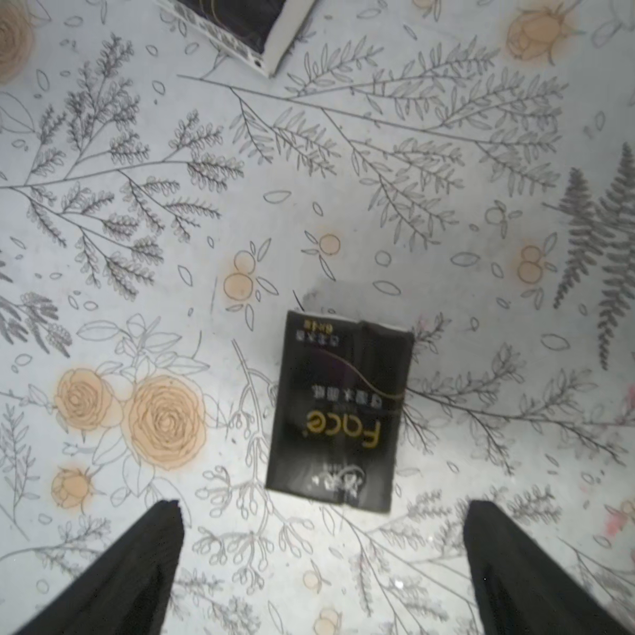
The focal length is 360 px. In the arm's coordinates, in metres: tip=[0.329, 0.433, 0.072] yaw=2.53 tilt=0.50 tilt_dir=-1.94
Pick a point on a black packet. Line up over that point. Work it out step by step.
Black packet: pixel (339, 411)
Going straight down, the gripper lands at: (336, 473)
Offset right in the image ≈ 0.001 m
Offset up in the image ≈ 0.020 m
Image right, in the arm's axes = (cos(yaw), sin(yaw)) = (cos(2.53), sin(2.53)) = (-0.819, 0.574)
Image up, in the arm's axes = (-sin(yaw), cos(yaw)) = (-0.574, -0.819)
Move = offset right × image right + offset up × image up = 0.001 × (-0.819, 0.574) + 0.020 × (-0.574, -0.819) = (-0.012, -0.016) m
New position = tip + move = (0.329, 0.433) + (-0.012, -0.016) = (0.317, 0.417) m
Distance to move = √((-0.012)² + (-0.016)²) = 0.02000 m
Lined up before the move (within 0.02 m)? 0.02000 ≥ 0.02, so no
